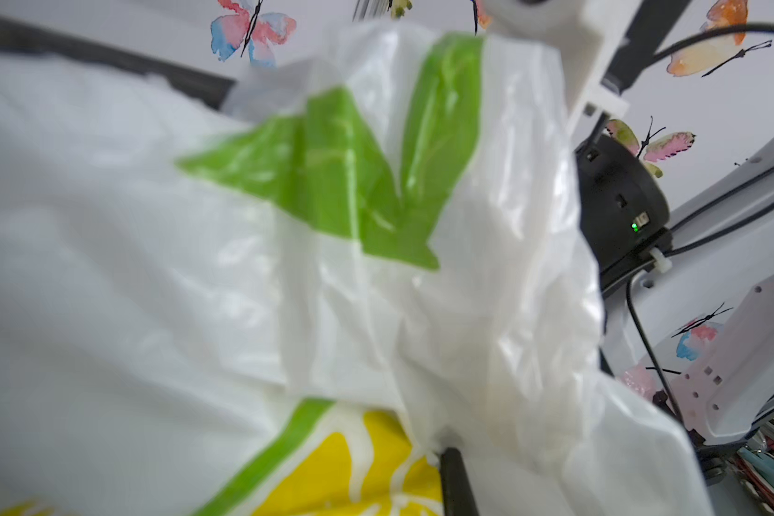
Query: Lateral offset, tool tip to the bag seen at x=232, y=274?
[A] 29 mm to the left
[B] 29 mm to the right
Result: [A] 29 mm to the left
